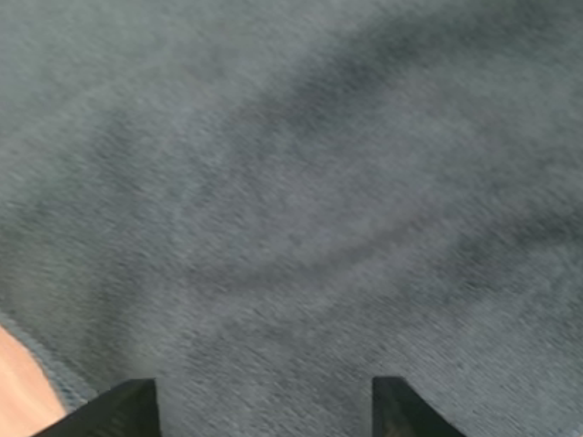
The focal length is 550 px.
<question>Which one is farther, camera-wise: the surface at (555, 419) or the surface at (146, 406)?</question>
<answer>The surface at (555, 419).</answer>
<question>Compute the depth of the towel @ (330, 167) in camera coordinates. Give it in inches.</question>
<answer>7.8 in.</answer>
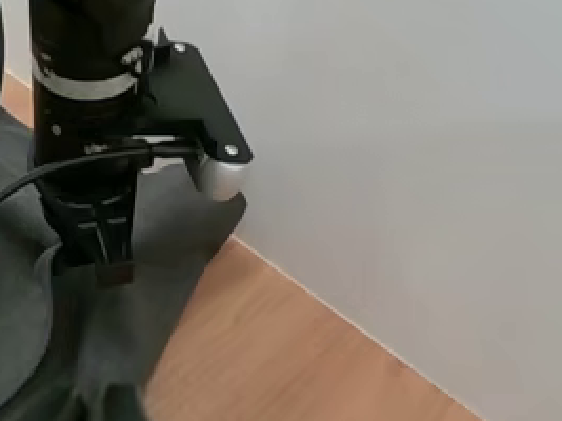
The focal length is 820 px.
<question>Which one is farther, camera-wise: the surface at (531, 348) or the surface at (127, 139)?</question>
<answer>The surface at (531, 348).</answer>
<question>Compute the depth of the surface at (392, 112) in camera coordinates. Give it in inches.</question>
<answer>22.6 in.</answer>
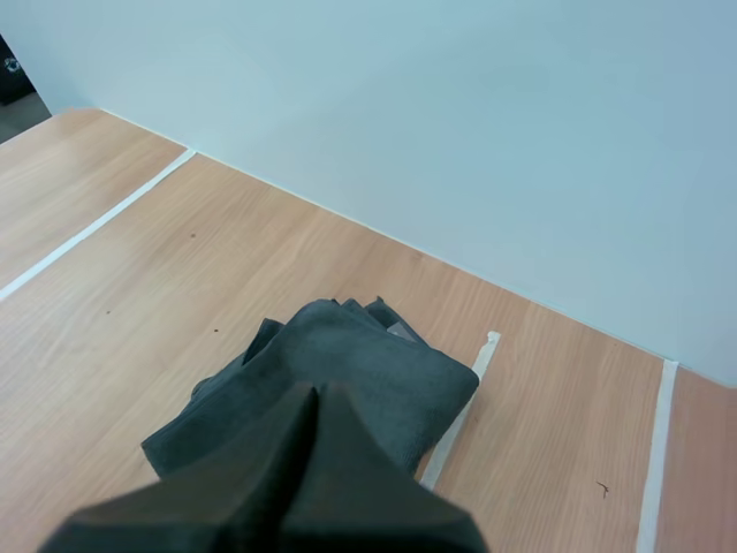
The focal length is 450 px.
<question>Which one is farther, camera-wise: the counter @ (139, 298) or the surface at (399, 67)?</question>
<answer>The counter @ (139, 298).</answer>
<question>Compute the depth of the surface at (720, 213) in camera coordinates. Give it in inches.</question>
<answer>12.3 in.</answer>
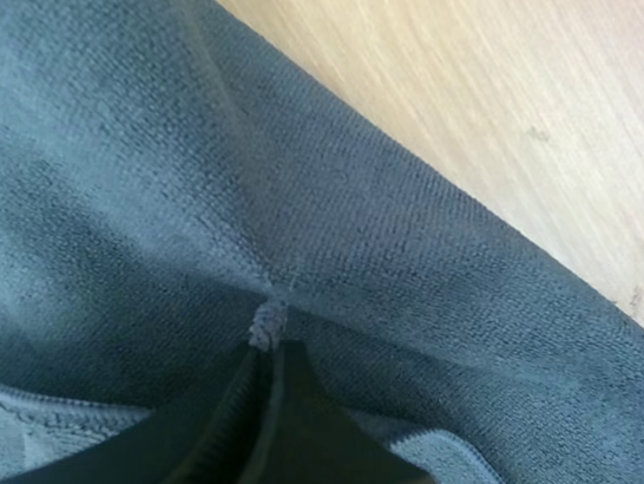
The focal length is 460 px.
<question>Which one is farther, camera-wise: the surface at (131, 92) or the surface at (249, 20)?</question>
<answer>The surface at (249, 20).</answer>
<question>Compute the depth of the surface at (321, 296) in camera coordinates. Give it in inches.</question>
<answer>5.8 in.</answer>
